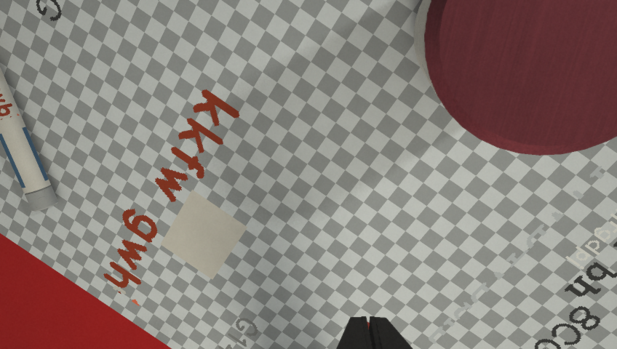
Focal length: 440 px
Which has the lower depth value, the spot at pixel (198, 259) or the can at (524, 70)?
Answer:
the can at (524, 70)
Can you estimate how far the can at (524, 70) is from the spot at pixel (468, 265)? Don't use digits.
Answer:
seventeen centimetres
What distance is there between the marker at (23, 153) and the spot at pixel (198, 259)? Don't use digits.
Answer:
thirteen centimetres
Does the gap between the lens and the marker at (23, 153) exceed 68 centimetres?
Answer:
no
